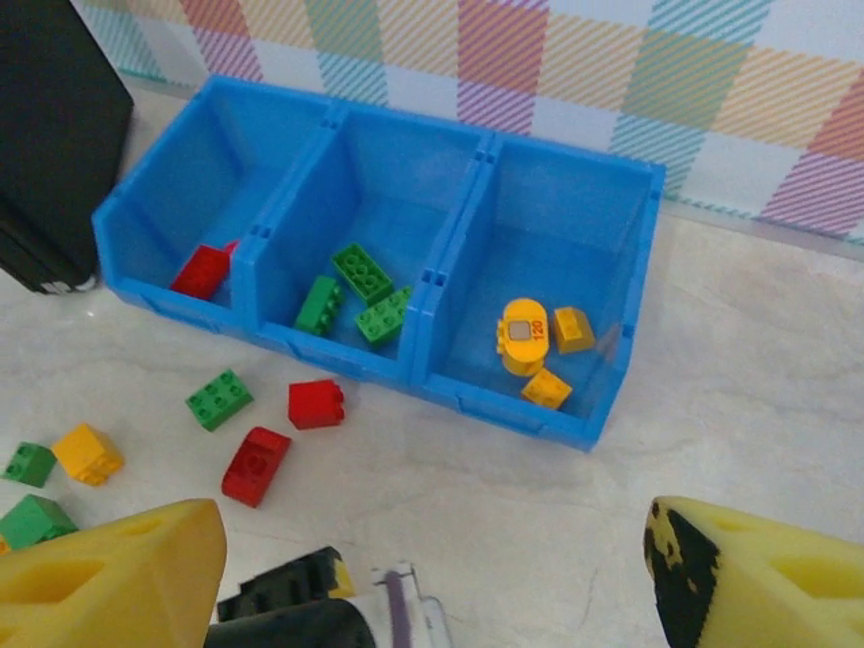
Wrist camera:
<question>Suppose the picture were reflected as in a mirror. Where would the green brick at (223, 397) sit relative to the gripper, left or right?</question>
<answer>Right</answer>
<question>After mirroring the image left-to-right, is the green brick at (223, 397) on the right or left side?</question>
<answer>Right</answer>
